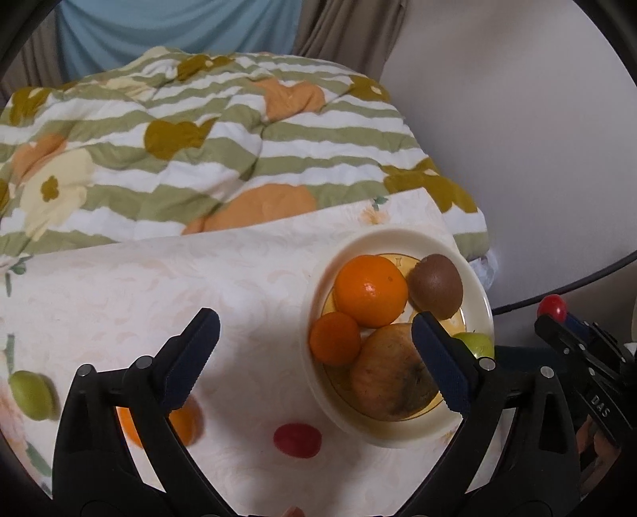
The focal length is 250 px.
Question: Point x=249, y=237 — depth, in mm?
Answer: 232mm

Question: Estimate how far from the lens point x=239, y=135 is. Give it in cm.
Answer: 46.9cm

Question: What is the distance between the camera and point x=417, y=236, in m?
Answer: 0.228m

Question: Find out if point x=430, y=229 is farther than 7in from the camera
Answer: yes

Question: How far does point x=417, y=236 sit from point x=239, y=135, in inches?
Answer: 16.6in

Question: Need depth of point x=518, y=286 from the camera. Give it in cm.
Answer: 54.2cm

